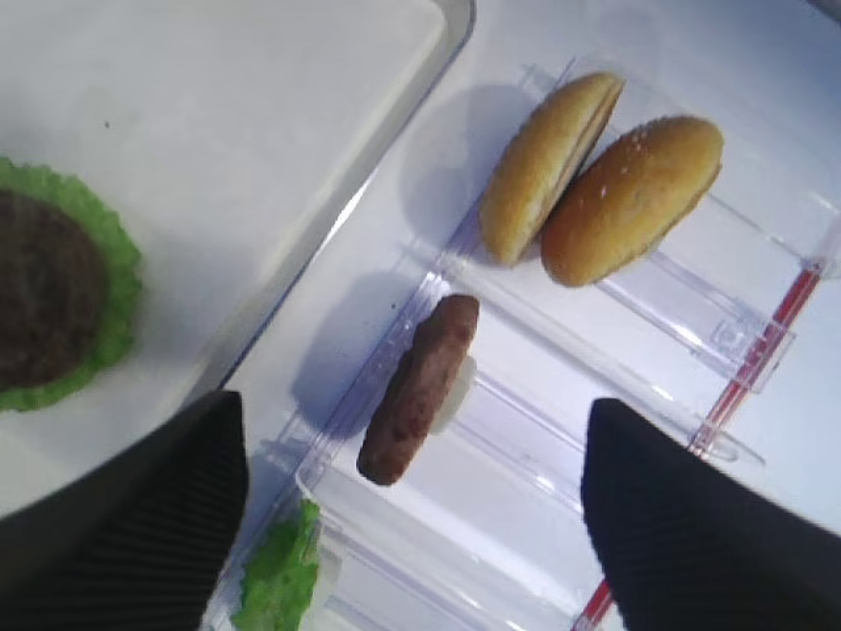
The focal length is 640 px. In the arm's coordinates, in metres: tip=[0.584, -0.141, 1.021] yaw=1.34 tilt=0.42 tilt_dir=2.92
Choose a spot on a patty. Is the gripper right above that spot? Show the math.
Patty: pixel (54, 276)
Where the gripper would land: (421, 374)
Error right in the image ≈ -0.160 m
Error up in the image ≈ 0.039 m
Image right, in the arm's axes = (cos(yaw), sin(yaw)) = (cos(1.34), sin(1.34)) = (0.229, 0.973)
Image up, in the arm's axes = (-sin(yaw), cos(yaw)) = (-0.973, 0.229)
Move = error right × image right + error up × image up = -0.160 × (0.229, 0.973) + 0.039 × (-0.973, 0.229) = (-0.075, -0.147) m
New position = tip + move = (0.584, -0.141) + (-0.075, -0.147) = (0.509, -0.288) m
Length of the move = √((-0.075)² + (-0.147)²) = 0.165 m
Lined up (within 0.02 m)? 0.165 ≥ 0.02, so no
